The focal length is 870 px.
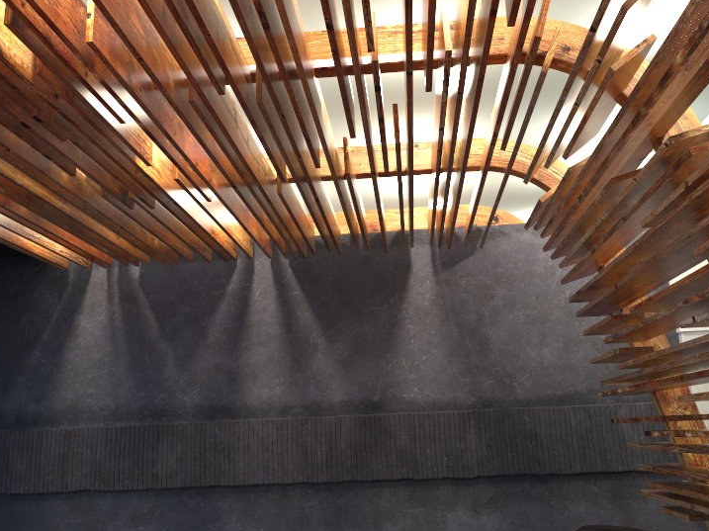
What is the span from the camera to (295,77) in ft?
11.6

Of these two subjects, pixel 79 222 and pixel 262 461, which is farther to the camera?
pixel 262 461

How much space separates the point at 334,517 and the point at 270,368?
1129 mm

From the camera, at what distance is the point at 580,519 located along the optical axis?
6.42 m

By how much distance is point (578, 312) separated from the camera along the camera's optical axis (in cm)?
522

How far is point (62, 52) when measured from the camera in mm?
2960

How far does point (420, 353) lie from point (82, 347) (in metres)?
2.61

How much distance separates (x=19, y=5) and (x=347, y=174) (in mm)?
2285

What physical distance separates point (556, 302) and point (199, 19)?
15.0 ft

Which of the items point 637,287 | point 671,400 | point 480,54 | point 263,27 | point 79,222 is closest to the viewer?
point 263,27

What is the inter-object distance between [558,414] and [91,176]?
3.82 m

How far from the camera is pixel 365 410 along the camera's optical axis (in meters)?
6.64

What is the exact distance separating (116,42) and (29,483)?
15.0 feet

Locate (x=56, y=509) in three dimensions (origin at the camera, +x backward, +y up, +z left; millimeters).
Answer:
(-6658, -1766, 2186)

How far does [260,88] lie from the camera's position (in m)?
3.51

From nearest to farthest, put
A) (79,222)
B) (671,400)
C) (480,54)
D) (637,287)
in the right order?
(480,54)
(637,287)
(671,400)
(79,222)

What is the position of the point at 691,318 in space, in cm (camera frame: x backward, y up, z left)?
(-342, -19, -127)

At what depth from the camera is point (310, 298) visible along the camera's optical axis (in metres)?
6.81

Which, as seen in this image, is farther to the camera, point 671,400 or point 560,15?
point 671,400

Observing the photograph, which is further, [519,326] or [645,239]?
[519,326]

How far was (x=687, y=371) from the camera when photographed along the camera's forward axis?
13.5 feet

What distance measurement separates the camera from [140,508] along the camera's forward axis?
6.62 metres

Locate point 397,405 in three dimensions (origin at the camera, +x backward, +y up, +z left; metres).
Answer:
(-6.63, -1.01, -0.31)
